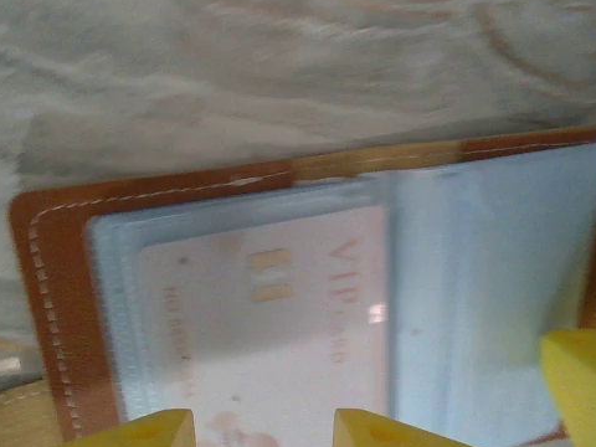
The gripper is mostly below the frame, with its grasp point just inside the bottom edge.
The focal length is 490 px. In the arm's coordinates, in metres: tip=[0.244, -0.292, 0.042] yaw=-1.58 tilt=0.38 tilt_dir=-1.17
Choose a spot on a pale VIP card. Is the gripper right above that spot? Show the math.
Pale VIP card: at (266, 317)
Where the gripper would land: (231, 380)
Error right in the image ≈ 0.008 m
Error up in the image ≈ 0.015 m
Image right, in the arm's axes = (cos(yaw), sin(yaw)) = (cos(-1.58), sin(-1.58)) = (-0.009, -1.000)
Image up, in the arm's axes = (-sin(yaw), cos(yaw)) = (1.000, -0.009)
Move = error right × image right + error up × image up = 0.008 × (-0.009, -1.000) + 0.015 × (1.000, -0.009) = (0.015, -0.008) m
Target = tip + move = (0.244, -0.292) + (0.015, -0.008) = (0.259, -0.300) m
Distance to move = √(0.015² + (-0.008)²) = 0.017 m
Lined up (within 0.02 m)? 0.017 < 0.02, so yes
